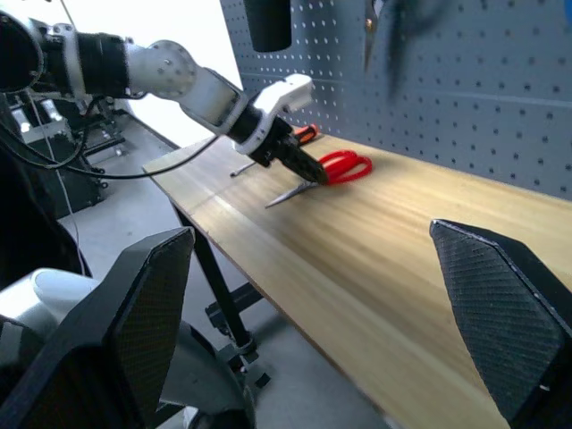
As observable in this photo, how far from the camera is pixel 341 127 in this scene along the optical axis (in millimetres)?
601

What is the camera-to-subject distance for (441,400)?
22.5 centimetres

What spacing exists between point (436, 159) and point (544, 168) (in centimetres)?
12.8

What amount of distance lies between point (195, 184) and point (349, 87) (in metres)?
0.301

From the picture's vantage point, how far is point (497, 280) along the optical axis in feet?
0.241

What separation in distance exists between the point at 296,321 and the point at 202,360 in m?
0.225

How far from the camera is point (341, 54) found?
51.3 centimetres

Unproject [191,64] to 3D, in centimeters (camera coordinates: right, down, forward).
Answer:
(-9.7, -16.4, 37.8)

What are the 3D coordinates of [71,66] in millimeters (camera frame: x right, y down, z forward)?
(-200, -143, 331)

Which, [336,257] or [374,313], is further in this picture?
[336,257]

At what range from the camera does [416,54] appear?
1.363 feet

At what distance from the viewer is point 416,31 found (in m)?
0.400

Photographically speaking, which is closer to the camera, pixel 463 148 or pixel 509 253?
pixel 509 253

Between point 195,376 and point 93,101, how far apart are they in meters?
0.361

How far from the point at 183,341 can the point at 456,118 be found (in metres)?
0.435

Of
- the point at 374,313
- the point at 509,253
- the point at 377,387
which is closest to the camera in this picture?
the point at 509,253

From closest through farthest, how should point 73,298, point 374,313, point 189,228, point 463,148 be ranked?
1. point 189,228
2. point 374,313
3. point 73,298
4. point 463,148

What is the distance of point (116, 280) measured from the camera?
7.0 centimetres

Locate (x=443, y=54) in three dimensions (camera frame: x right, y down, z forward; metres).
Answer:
(0.183, -0.182, 0.390)

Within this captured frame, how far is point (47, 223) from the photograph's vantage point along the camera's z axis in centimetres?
79.4

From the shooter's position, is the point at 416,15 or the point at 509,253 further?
the point at 416,15

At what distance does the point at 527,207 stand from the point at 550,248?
0.212 feet

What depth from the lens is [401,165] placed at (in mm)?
491
